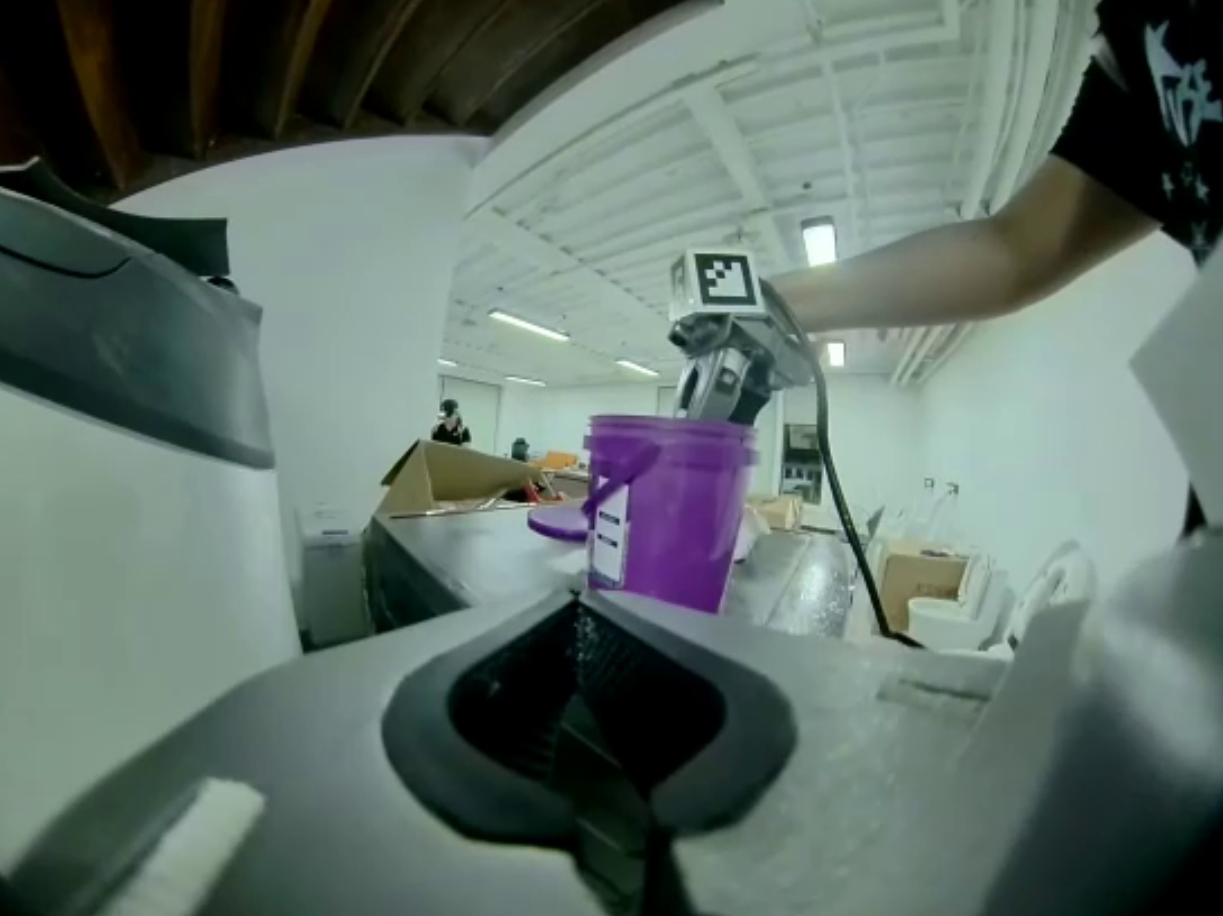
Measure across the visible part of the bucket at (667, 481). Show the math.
True size ≈ 13.1 cm
Edge pixels: (587, 507), (740, 519)
Apparent size = sqrt((740 - 587)^2 + (519 - 507)^2) = 153 px
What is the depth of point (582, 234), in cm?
249.6
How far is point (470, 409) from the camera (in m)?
5.05
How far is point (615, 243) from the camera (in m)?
2.57
